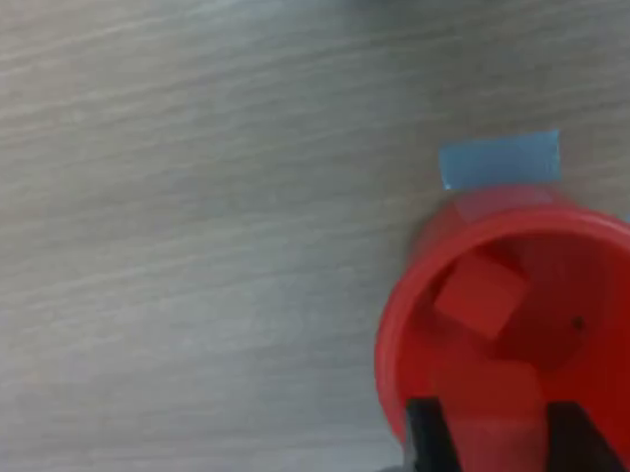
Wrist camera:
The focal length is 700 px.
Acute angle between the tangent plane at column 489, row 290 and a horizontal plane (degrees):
2
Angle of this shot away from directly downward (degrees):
19
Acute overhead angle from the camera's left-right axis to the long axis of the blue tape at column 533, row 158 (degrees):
8
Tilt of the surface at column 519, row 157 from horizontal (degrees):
0
